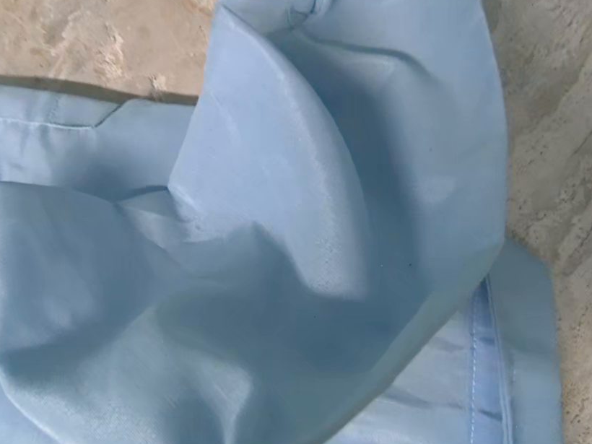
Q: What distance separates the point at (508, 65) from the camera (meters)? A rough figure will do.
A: 0.26 m
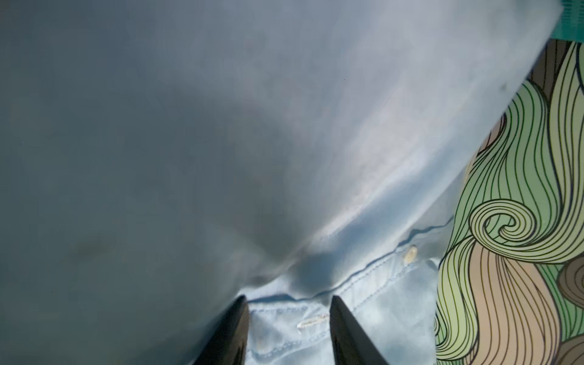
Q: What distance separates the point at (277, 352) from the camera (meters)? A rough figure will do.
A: 0.11 m
